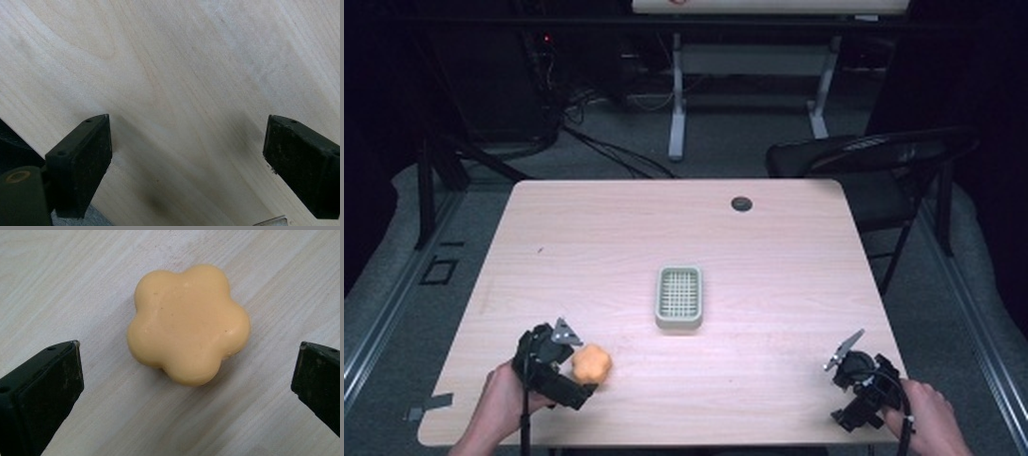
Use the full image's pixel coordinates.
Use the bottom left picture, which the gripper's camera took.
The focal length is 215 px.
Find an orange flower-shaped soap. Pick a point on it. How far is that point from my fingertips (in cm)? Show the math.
Where the fingertips would meet: pixel (192, 352), depth: about 11.2 cm
Orange flower-shaped soap: pixel (189, 324), depth: about 10.3 cm
Forward = object depth - fingertip depth = 10.3 - 11.2 = -0.9 cm
Right of the fingertips: about -0.2 cm
Down from the fingertips: about -1.4 cm
Straight-line distance = sqrt(forward^2 + right^2 + down^2) = sqrt((-0.9)^2 + (-0.2)^2 + (-1.4)^2) = 1.7 cm
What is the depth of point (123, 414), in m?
0.131
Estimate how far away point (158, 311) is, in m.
0.104
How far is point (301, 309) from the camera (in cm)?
13.7
